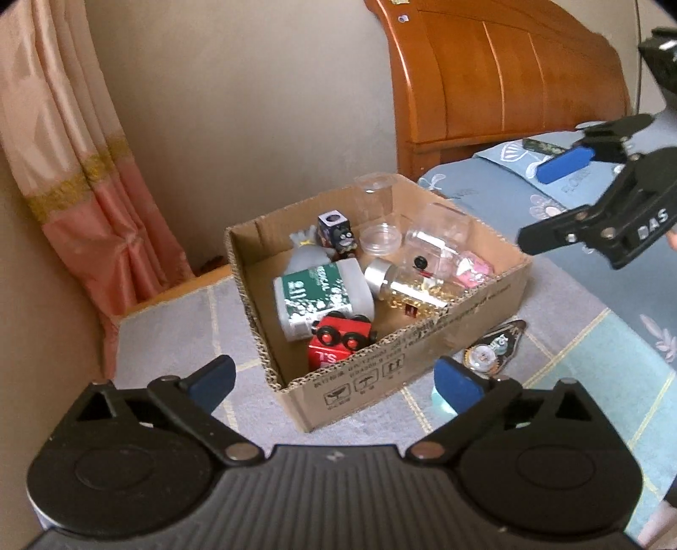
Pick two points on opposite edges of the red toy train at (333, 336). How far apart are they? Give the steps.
Actual size ≈ 5.4 cm
Edge pixels: (308, 347), (370, 322)
Apparent size = √((370 − 308)² + (347 − 322)²) = 67 px
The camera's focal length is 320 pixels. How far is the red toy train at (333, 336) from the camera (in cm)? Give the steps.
Depth = focal length × actual size ÷ apparent size = 320 × 5.4 ÷ 67 = 25.8 cm
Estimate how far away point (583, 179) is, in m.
0.591
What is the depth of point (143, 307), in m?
0.389
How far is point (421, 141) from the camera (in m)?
0.762
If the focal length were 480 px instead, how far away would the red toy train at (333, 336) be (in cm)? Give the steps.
Depth = focal length × actual size ÷ apparent size = 480 × 5.4 ÷ 67 = 38.7 cm
